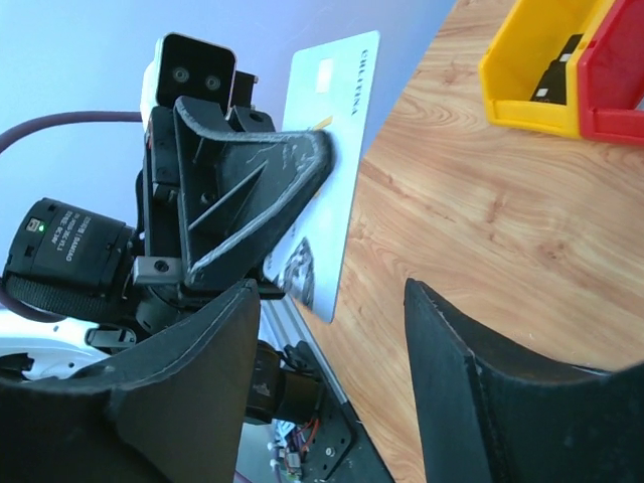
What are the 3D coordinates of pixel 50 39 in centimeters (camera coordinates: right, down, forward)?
(-36.4, -27.1, 58.0)

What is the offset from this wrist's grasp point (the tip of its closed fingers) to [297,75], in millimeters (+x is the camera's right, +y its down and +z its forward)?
(-6, -76, 3)

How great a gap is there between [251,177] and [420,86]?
0.592m

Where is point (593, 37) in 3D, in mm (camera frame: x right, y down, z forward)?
(219, -165, 340)

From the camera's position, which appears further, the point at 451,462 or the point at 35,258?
the point at 35,258

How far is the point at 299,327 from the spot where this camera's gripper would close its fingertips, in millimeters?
560

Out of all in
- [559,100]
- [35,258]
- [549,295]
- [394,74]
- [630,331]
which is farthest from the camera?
[394,74]

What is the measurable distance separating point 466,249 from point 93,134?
550mm

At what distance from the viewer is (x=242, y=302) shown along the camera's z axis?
0.402 feet

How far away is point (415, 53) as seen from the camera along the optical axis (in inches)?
29.20

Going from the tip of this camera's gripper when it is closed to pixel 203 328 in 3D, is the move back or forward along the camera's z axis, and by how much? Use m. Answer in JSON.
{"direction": "back", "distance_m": 0.050}

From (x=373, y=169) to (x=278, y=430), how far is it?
42.0cm

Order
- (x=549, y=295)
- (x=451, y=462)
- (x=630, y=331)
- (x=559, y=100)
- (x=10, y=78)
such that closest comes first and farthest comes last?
(x=451, y=462)
(x=630, y=331)
(x=549, y=295)
(x=559, y=100)
(x=10, y=78)

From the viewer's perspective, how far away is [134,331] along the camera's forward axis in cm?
29.2

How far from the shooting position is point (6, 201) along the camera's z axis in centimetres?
63.7

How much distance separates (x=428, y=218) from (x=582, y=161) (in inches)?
7.45

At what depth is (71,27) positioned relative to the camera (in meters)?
0.582

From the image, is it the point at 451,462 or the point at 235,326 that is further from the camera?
the point at 235,326

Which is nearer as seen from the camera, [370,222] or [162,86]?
[162,86]

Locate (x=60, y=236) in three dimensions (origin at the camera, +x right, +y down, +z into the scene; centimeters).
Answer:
(-14.1, -0.2, 23.5)

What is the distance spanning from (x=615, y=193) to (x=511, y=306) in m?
0.130

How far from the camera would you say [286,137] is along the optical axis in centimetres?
14.3

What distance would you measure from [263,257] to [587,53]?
333 millimetres

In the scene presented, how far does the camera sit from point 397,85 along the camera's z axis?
75.2cm

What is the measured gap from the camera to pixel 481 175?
495 millimetres

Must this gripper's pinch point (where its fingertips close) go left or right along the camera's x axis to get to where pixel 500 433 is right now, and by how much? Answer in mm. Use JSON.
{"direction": "right", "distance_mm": 29}

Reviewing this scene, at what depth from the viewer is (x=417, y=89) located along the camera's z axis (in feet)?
2.241
